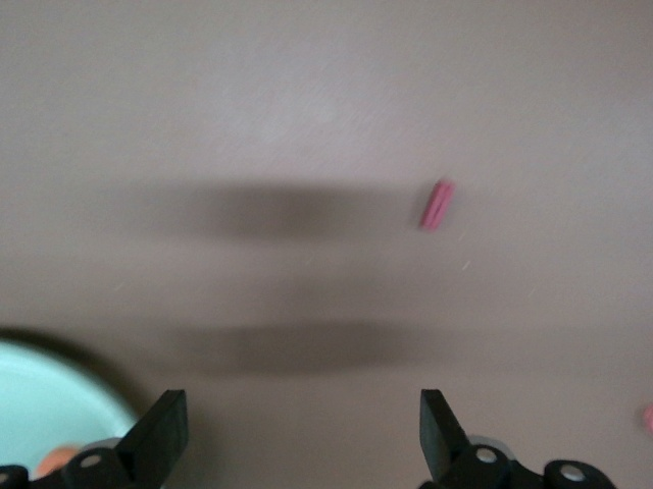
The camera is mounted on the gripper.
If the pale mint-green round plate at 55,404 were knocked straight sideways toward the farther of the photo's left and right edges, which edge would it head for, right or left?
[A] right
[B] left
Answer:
[A] right
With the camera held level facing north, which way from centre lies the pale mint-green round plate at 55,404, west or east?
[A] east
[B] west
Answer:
[B] west
